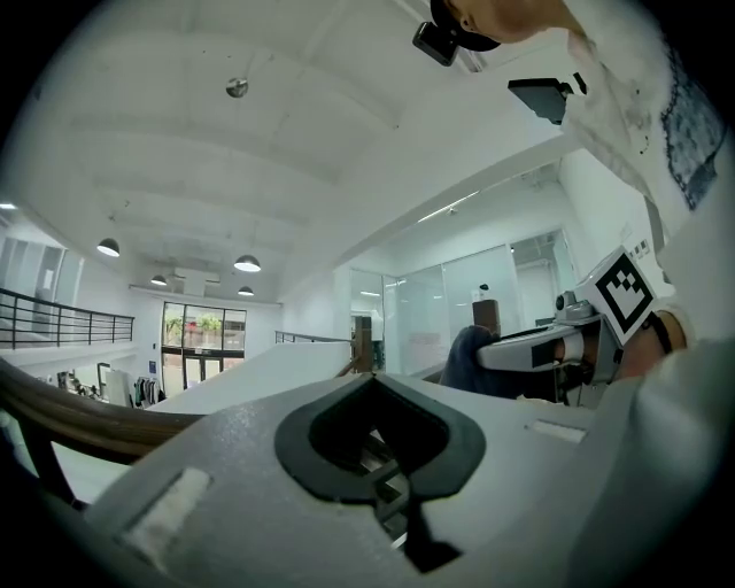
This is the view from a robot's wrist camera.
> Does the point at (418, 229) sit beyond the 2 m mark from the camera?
Yes.
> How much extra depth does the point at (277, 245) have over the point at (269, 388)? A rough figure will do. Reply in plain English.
The gap is 3.1 m.
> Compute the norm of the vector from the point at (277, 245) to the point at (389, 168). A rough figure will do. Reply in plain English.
~3.9 m
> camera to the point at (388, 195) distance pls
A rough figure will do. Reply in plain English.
About 1.7 m.
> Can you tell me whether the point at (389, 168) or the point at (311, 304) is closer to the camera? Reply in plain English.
The point at (389, 168) is nearer.
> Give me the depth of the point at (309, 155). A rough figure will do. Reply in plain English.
I'd say 2.2 m.
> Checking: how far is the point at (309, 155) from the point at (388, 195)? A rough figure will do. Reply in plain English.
Close to 1.7 m.
